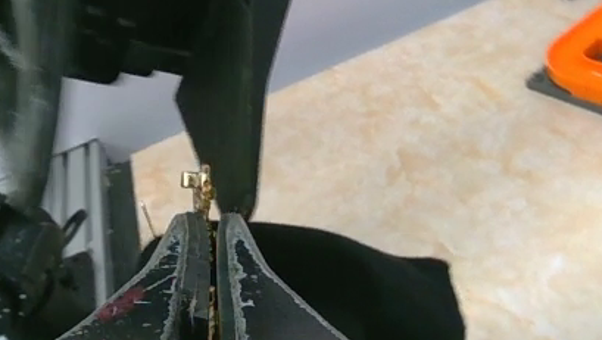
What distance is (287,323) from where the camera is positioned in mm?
86

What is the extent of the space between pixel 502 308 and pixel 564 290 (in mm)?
44

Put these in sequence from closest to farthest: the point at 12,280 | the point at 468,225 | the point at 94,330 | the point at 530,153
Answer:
the point at 94,330 < the point at 12,280 < the point at 468,225 < the point at 530,153

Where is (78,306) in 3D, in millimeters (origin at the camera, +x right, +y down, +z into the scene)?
(-198, 122, 553)

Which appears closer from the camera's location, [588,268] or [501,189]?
[588,268]

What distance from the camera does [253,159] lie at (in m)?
0.178

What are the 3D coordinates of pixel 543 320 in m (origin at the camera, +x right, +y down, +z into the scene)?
(0.163, 0.101, 0.458)

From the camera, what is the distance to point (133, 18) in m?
0.212

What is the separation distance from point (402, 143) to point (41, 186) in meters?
0.510

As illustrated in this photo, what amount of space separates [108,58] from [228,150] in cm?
6.5

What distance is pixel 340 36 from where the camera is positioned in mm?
819

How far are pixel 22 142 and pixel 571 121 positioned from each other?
53.9 centimetres

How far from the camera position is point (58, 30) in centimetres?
15.2

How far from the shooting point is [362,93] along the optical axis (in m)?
0.709

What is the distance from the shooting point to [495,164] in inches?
22.75

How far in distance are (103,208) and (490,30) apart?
47.4 centimetres

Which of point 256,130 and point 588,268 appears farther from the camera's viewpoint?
point 588,268

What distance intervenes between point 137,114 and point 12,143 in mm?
662

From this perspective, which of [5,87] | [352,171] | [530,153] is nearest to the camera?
[5,87]

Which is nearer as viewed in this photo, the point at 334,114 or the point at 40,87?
the point at 40,87

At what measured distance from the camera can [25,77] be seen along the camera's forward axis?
0.486 ft

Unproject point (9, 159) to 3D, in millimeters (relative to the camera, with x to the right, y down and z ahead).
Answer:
(-73, -3, 153)

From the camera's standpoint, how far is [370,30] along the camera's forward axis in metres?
0.827
